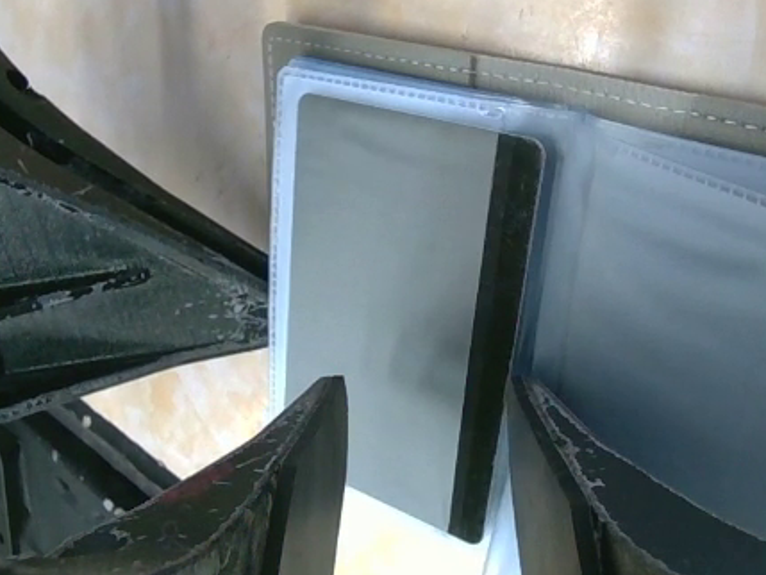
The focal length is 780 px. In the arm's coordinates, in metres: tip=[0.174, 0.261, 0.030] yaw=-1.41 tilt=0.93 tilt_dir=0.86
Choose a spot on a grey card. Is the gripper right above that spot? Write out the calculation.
Grey card: at (397, 281)
Where the gripper would land: (444, 385)
Gap right in the picture: about -0.011 m
Gap up in the picture: about 0.021 m
Picture right, in the arm's axes = (cos(yaw), sin(yaw)) = (cos(-1.41), sin(-1.41)) = (0.160, -0.987)
Picture up, in the arm's axes = (-sin(yaw), cos(yaw)) = (0.987, 0.160)
Move = gap right * picture right + gap up * picture up = -0.011 * (0.160, -0.987) + 0.021 * (0.987, 0.160) = (0.019, 0.014) m
Target = tip + move = (0.174, 0.261) + (0.019, 0.014) = (0.193, 0.275) m
Length of the move = sqrt(0.019^2 + 0.014^2) = 0.024 m
Lined up (within 0.02 m)? 0.024 >= 0.02, so no
